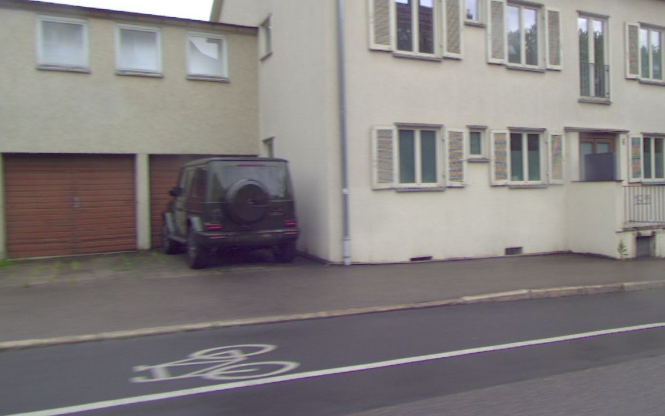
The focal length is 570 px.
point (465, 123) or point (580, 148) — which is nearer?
point (465, 123)

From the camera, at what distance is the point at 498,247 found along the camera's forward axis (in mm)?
12572

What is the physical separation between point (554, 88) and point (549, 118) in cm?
73

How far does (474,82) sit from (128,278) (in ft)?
26.0

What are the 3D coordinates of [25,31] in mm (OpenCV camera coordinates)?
(-6603, -3687, 12906)

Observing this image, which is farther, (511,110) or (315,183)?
(511,110)

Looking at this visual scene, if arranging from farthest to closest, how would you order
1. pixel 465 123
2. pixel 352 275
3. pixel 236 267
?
1. pixel 465 123
2. pixel 352 275
3. pixel 236 267

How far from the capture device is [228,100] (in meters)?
14.7

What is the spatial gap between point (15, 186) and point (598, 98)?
45.3ft

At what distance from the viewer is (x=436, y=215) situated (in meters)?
11.9

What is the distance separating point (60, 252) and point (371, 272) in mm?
6550

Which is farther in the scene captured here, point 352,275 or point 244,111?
point 244,111

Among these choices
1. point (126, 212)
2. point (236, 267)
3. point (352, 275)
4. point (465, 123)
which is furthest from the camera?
point (126, 212)

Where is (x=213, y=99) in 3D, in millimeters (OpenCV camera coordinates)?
(-2947, -2611, 14485)

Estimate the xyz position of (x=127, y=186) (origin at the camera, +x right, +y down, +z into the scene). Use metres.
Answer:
(-4.83, -0.50, 14.04)

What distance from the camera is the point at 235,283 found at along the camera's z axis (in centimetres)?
1014

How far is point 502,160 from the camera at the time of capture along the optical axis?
41.0 ft

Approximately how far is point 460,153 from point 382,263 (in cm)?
289

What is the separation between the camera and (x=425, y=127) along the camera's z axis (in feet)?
39.0

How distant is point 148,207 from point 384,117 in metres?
6.46

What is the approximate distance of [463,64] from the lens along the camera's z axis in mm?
12086

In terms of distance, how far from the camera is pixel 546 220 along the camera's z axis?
1314 centimetres

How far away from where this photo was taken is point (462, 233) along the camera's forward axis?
12147 mm
